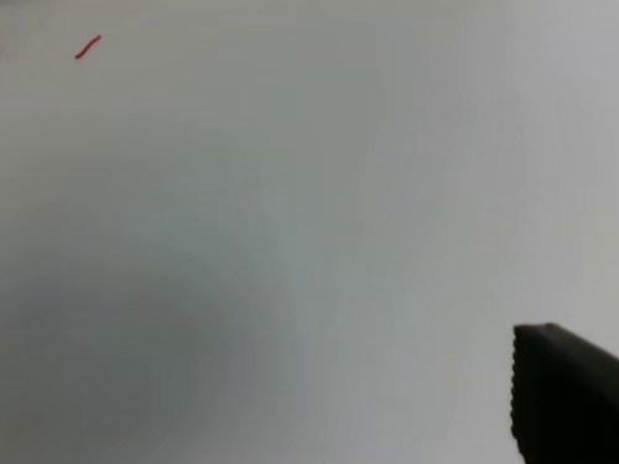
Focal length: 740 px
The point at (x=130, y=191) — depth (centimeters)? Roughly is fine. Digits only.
30
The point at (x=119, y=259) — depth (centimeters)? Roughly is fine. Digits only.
30
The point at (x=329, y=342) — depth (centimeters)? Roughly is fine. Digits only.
28
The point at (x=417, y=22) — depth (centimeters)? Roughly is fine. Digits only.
33
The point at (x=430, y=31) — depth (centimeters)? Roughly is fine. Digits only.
33
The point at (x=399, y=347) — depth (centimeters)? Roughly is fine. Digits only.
28
